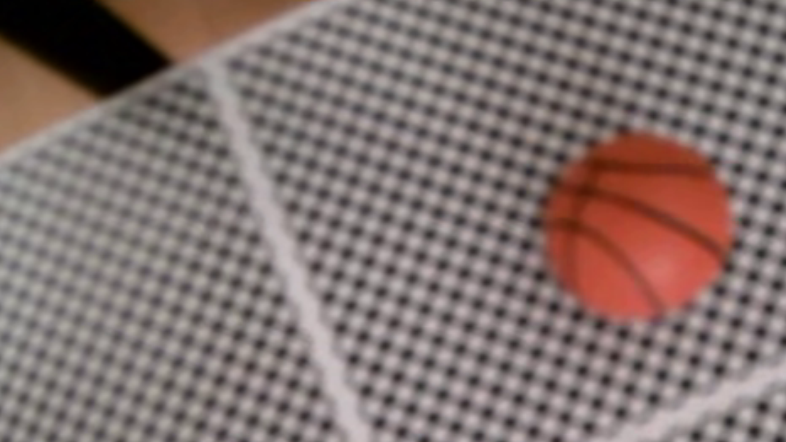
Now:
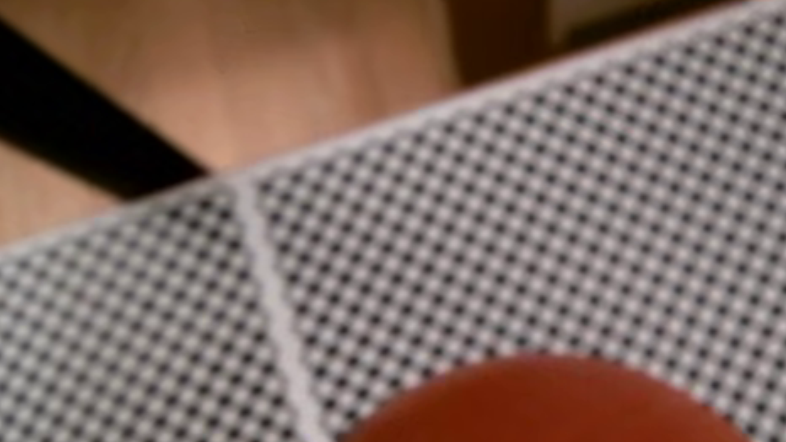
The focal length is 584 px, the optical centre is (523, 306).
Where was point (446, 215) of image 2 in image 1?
[413, 70]
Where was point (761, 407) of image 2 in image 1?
[747, 222]
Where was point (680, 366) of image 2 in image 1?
hidden
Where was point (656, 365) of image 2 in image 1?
hidden
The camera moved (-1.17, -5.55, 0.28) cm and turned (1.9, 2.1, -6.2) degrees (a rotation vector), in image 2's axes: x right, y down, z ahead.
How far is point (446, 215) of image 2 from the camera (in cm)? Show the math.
Match in image 1: (413, 70)
Lens distortion: small
Without the rotation = (413, 70) rotated by (-1.9, -2.1, 6.2) degrees = (417, 79)
Disparity in y = 79 - 215 = -136 px
Pixels from centre = 79 - 306 = -227 px
Depth = (focal length * move down - pixels from centre * move ahead) / disparity = (584 * (-5.55) - (-227) * 0.28) / (-136) = (-3241.2 - (-63.56)) / (-136) = -3177.64 / (-136) = 23.4 cm
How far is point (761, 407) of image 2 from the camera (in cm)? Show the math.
Match in image 1: (747, 222)
Lens distortion: small
Without the rotation = (747, 222) rotated by (-1.9, -2.1, 6.2) degrees = (729, 266)
Disparity in y = 266 - 407 = -141 px
Pixels from centre = 266 - 306 = -40 px
Depth = (focal length * move down - pixels from centre * move ahead) / disparity = (584 * (-5.55) - (-40) * 0.28) / (-141) = (-3241.2 - (-11.2)) / (-141) = -3230 / (-141) = 22.9 cm
